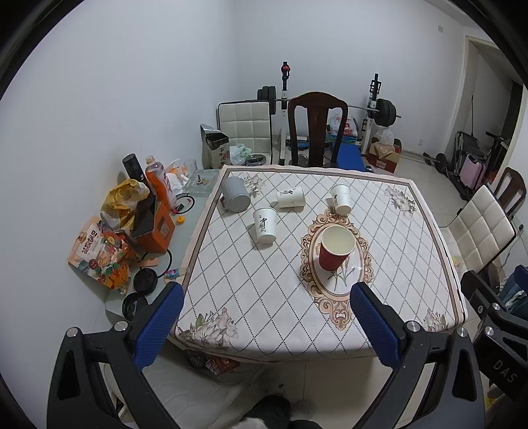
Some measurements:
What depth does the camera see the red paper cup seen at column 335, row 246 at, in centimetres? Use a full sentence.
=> The distance between the lens and the red paper cup seen at column 335, row 246 is 45.0 centimetres.
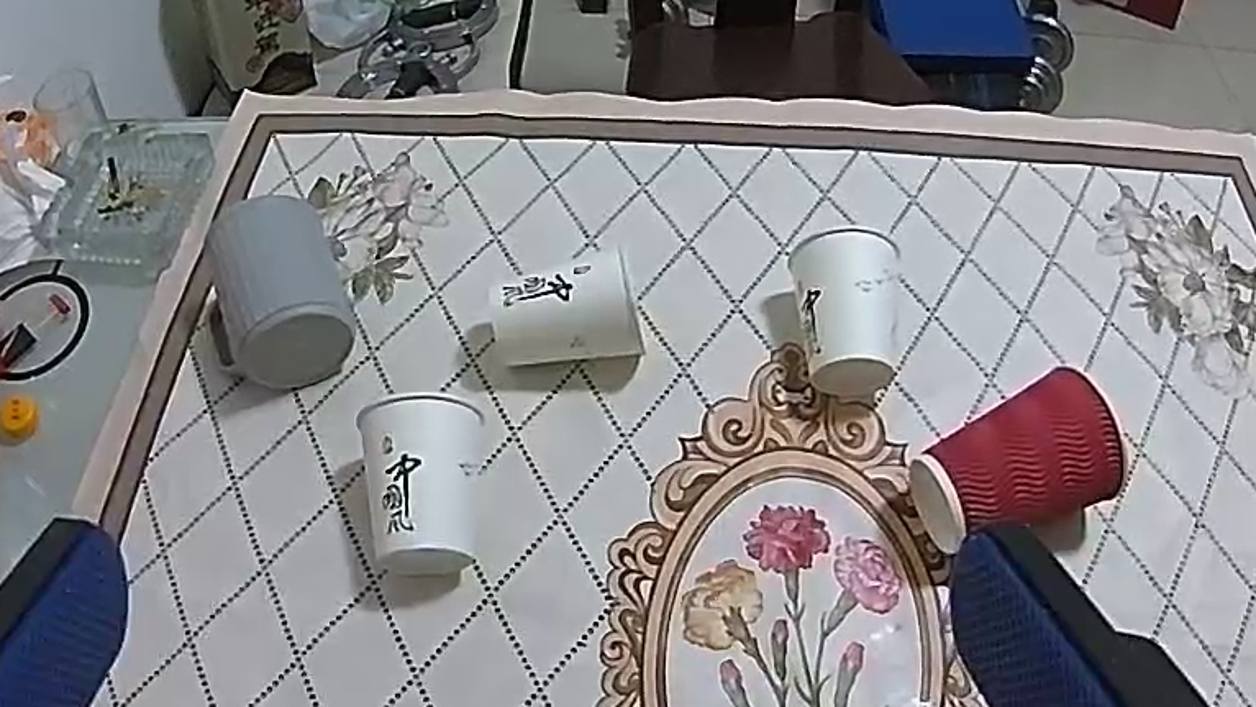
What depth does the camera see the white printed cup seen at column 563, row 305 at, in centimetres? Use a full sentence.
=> The distance between the lens and the white printed cup seen at column 563, row 305 is 59.9 centimetres.
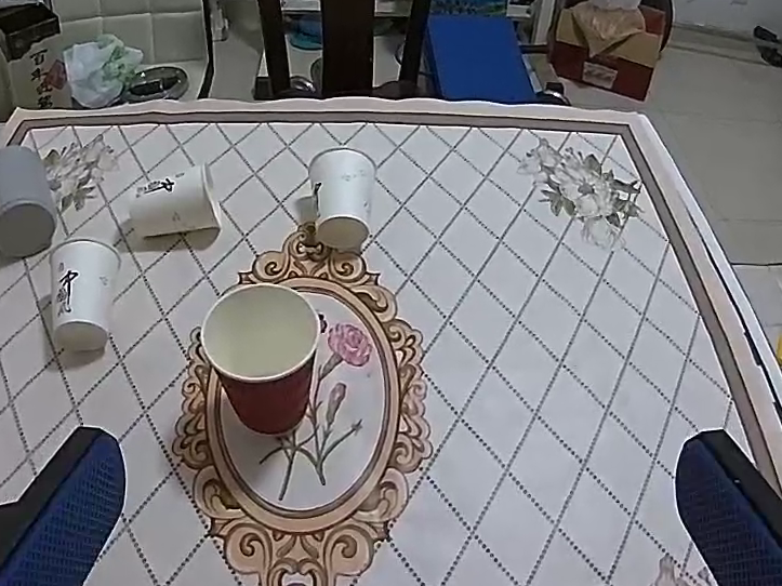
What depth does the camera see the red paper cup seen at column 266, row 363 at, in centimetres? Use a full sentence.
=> The distance between the lens and the red paper cup seen at column 266, row 363 is 45.8 centimetres.
